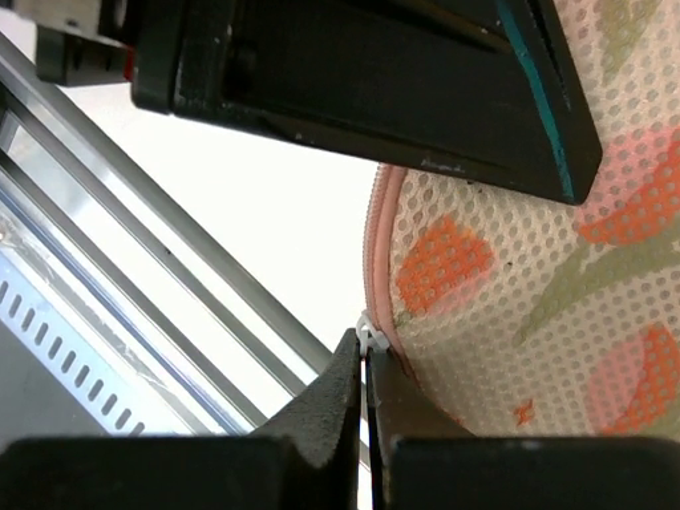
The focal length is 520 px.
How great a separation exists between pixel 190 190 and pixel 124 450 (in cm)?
21.4

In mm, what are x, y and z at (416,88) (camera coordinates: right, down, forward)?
(13, -29, 91)

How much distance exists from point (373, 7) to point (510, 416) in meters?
0.100

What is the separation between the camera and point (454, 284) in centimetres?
12.0

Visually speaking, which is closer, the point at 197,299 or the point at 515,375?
the point at 515,375

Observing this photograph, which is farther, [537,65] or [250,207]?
[250,207]

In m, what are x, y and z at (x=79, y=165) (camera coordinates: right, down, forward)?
(-0.127, -0.044, 0.260)

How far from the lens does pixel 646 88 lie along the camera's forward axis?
108 millimetres

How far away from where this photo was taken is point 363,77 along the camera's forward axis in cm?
8.6

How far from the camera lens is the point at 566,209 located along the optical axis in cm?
11.5

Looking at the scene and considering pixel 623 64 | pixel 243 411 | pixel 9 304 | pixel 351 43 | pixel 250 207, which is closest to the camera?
pixel 351 43

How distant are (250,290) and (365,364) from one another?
0.410 ft

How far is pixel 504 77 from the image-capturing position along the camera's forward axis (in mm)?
96

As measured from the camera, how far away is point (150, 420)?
0.912 feet

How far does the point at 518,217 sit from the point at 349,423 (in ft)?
0.201

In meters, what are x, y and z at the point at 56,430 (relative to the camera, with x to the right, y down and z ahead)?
(-0.169, 0.105, 0.314)

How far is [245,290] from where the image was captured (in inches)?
9.39

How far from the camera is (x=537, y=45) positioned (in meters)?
0.095

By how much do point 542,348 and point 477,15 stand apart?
0.253 feet

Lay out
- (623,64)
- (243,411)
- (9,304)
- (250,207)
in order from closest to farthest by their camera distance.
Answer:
1. (623,64)
2. (250,207)
3. (243,411)
4. (9,304)

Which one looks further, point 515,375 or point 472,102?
point 515,375

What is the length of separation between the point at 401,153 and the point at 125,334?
22.5cm

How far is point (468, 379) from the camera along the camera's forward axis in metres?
0.126
